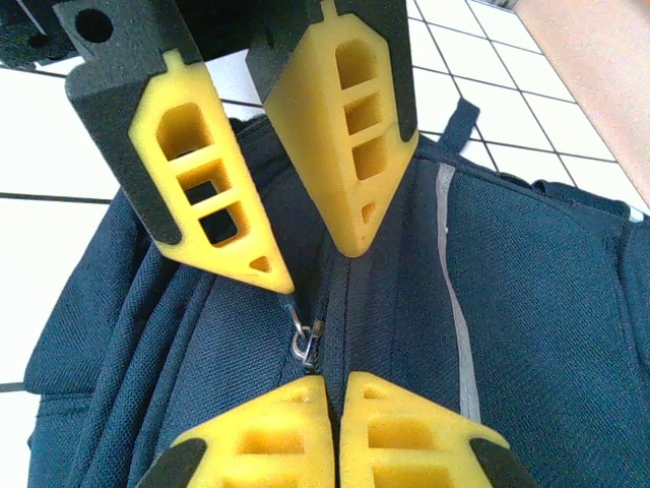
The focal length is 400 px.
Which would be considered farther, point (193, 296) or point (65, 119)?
point (65, 119)

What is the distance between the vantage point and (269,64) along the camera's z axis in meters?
0.12

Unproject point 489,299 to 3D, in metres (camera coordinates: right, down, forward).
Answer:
(0.074, 0.023, 0.179)

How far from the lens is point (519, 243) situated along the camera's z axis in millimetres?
204

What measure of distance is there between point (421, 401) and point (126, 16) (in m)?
0.09

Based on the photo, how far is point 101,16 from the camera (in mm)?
74

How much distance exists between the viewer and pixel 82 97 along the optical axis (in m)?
0.07

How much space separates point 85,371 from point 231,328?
6.2 cm

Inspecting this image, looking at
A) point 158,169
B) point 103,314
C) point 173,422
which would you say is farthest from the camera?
point 103,314

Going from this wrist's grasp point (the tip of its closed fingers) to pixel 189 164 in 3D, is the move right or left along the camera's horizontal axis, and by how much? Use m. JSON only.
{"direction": "left", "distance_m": 0.031}

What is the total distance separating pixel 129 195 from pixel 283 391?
52 millimetres

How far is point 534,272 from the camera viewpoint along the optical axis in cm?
19.7

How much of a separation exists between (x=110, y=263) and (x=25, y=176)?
12.3cm

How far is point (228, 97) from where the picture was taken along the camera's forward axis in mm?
303

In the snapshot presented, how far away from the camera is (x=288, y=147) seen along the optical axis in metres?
0.13

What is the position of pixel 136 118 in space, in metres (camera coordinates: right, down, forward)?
(-0.037, -0.026, 0.079)

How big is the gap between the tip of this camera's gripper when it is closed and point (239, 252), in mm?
41

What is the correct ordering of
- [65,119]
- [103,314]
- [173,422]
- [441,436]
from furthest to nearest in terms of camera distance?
[65,119] > [103,314] > [173,422] > [441,436]

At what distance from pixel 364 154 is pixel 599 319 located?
159mm

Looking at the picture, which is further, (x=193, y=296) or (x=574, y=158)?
(x=574, y=158)

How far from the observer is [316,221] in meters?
0.17

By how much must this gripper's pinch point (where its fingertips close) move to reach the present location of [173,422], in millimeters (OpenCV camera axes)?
(-44, 14, 18)

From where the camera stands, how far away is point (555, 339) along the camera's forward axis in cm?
17.8

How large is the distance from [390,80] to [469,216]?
12.1 cm

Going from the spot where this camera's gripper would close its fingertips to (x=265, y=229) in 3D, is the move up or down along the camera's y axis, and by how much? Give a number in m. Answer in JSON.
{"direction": "up", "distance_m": 0.039}

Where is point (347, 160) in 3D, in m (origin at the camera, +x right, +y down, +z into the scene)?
(0.006, -0.023, 0.105)

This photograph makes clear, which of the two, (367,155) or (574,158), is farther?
(574,158)
